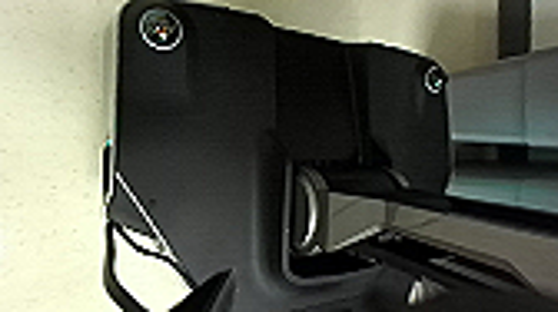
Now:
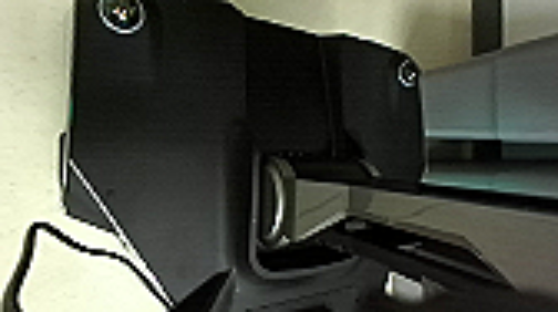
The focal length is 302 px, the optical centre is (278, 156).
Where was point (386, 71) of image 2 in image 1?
[413, 78]
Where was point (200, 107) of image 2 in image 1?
[234, 120]
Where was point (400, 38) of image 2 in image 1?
[422, 38]
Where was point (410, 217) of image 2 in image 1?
[448, 236]
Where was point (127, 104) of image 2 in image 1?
[167, 118]
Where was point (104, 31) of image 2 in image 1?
[144, 48]
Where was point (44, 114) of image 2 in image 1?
[81, 122]
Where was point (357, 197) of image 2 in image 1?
[393, 213]
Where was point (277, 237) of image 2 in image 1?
[310, 246]
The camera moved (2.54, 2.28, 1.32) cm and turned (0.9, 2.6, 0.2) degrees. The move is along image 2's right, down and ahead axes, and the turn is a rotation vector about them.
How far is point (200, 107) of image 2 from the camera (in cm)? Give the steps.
In image 1: (234, 120)
Lens distortion: small
Corrected for the turn = (234, 120) rotated by (-0.9, -2.6, -0.2) degrees = (220, 125)
Parallax in x = 220 - 200 = 20 px
Pixels from centre = 220 - 278 = -58 px
Depth = (focal length · move right - pixels from centre · move ahead) / parallax = (302 · 2.54 - (-58) · 1.32) / 20 = (767.08 - (-76.56)) / 20 = 843.64 / 20 = 42.2 cm
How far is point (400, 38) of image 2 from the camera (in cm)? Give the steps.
In image 1: (422, 38)
Lens distortion: small
Corrected for the turn = (422, 38) rotated by (-0.9, -2.6, -0.2) degrees = (404, 45)
Parallax in y = 45 - 38 = 7 px, too small to triangulate
Depth by eye ≈ 105.1 cm
